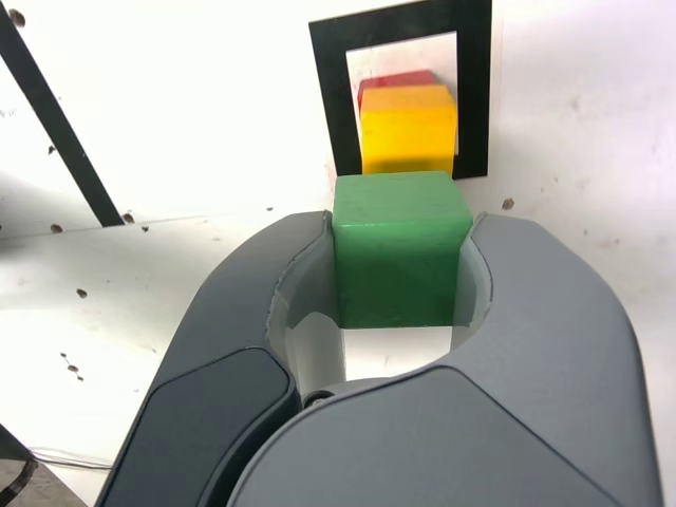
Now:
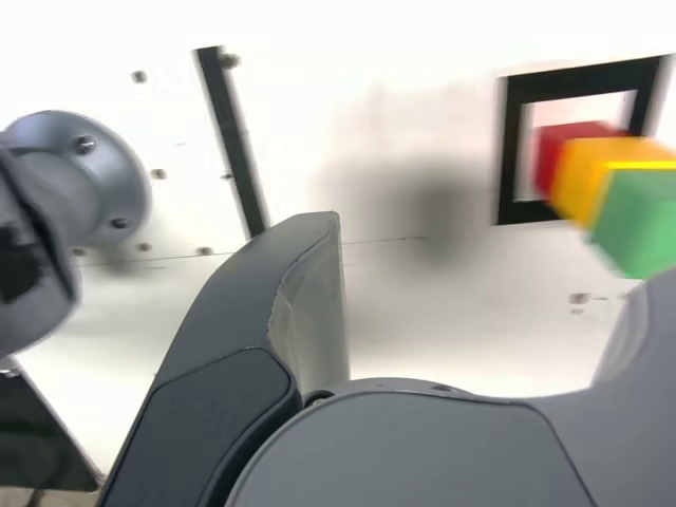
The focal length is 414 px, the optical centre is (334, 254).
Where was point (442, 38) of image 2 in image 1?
out of view
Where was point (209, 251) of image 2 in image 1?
[59, 229]
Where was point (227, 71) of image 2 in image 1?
[18, 30]
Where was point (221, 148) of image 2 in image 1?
[37, 118]
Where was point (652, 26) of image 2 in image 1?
out of view
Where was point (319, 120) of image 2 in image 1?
[127, 83]
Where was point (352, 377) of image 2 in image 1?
hidden
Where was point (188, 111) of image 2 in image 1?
out of view
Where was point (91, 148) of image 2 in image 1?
out of view
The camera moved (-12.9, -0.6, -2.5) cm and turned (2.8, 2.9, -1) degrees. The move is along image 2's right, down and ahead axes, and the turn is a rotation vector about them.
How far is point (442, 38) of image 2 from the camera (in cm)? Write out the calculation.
Same point in image 1: out of view, so can't triangulate
Depth by eye ≈ 24.7 cm
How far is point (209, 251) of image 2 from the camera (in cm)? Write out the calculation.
Same point in image 1: (59, 229)
Lens distortion: small
Corrected for the turn = (59, 229) rotated by (-2.8, -2.9, 1) degrees = (29, 244)
Shift in x = 29 - 209 = -180 px
Pixels from centre = 29 - 334 = -305 px
Depth = (focal length · move right - pixels from centre · move ahead) / shift = (414 · (-12.9) - (-305) · (-2.5)) / (-180) = (-5340.6 - 762.5) / (-180) = -6103.1 / (-180) = 33.9 cm
